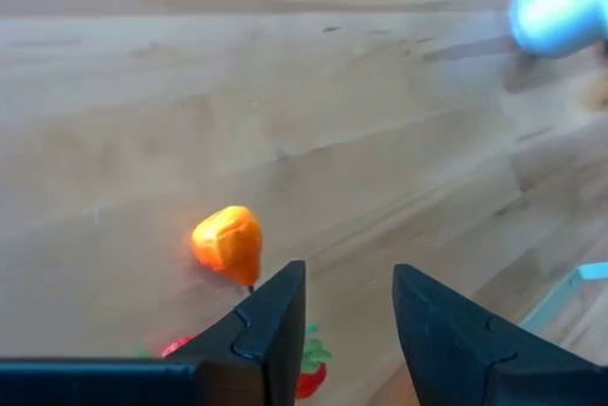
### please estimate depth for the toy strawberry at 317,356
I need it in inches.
7

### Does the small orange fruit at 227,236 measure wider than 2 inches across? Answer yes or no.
no

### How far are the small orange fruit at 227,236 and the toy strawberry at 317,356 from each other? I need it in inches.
3

